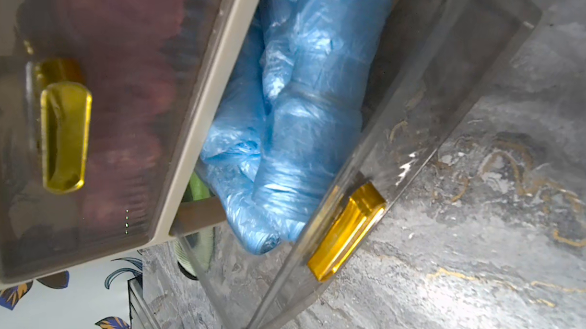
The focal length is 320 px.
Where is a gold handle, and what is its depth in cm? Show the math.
Location: (65, 100)
Edges: (61, 58), (70, 191)
Size in the image = sqrt((70 - 61)^2 + (191 - 58)^2) = 133 px
Real size ≈ 4.4 cm
Depth = focal length * real size / size in the image = 320 * 4.4 / 133 = 10.6 cm
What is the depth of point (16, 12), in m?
0.089
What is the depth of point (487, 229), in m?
0.143
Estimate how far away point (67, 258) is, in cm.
15.5
